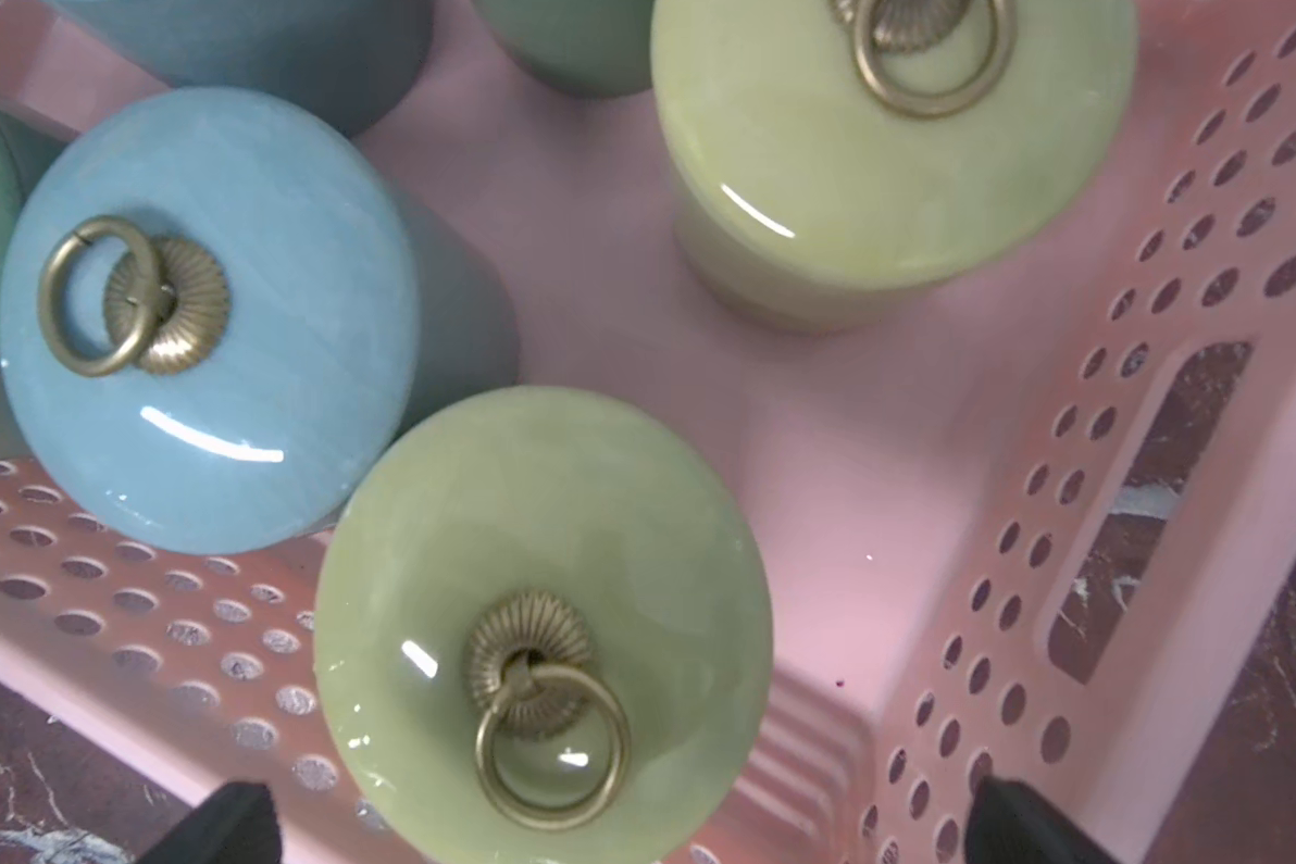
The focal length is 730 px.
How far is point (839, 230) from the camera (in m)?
0.12
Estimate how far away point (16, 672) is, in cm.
14.0
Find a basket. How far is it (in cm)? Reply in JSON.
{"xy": [1288, 210], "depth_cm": 14.0}
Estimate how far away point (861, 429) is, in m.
0.20
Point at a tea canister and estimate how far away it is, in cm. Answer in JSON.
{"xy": [540, 573], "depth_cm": 11.9}
